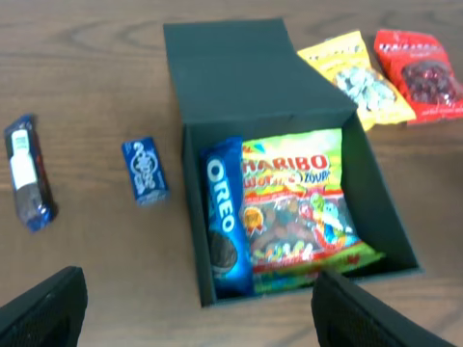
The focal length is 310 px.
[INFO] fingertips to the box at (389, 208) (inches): 11.6
